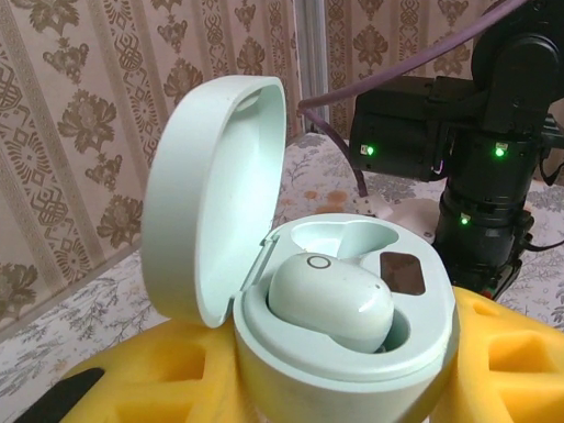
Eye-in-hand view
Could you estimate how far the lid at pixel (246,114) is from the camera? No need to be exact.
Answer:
9 cm
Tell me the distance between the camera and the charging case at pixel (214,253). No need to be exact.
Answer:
8 cm
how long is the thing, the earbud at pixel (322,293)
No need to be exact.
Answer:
2 cm
